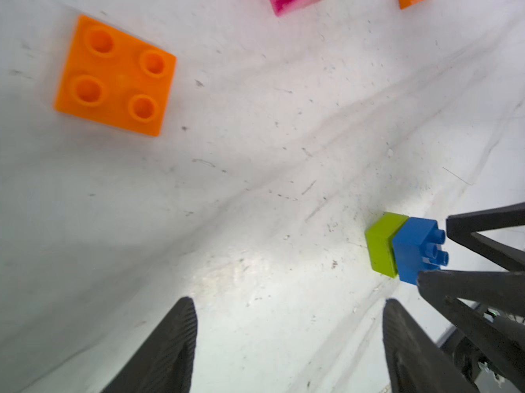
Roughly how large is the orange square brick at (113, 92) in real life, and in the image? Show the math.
Real size ~ 3.1 cm
Edge pixels: (105, 124), (129, 35)
Apparent size = sqrt((129 - 105)**2 + (124 - 35)**2) = 92 px
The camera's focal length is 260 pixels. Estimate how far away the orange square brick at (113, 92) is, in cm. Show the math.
Distance from the camera = focal length * real size / apparent size = 260 * 3.1 / 92 = 8.8 cm
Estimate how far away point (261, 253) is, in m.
0.14
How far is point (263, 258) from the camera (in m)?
0.14
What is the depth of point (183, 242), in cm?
11.7
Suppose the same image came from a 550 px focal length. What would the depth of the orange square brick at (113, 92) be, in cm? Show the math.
Distance from the camera = focal length * real size / apparent size = 550 * 3.1 / 92 = 18.5 cm
